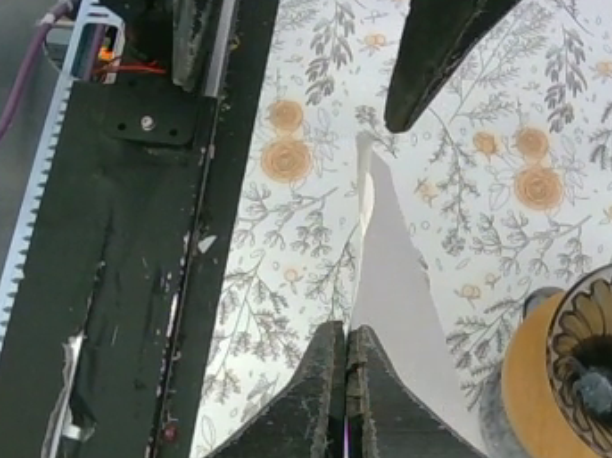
Answer this for the image: the spot at (534, 400) closer to the camera than the spot at (13, 116)?
=> Yes.
Answer this for the image: the spot at (131, 8) closer to the camera than the spot at (330, 24)?
=> Yes.
Between the spot at (125, 177) and the spot at (13, 116), how far is it? Give it in millimetres.
=> About 108 mm.
How far is it from the spot at (330, 24) over to the spot at (204, 70)? Give it in millimetres.
=> About 117 mm.
I'd like the distance from the camera to the spot at (68, 200). Give it in millimetres.
=> About 538 mm.
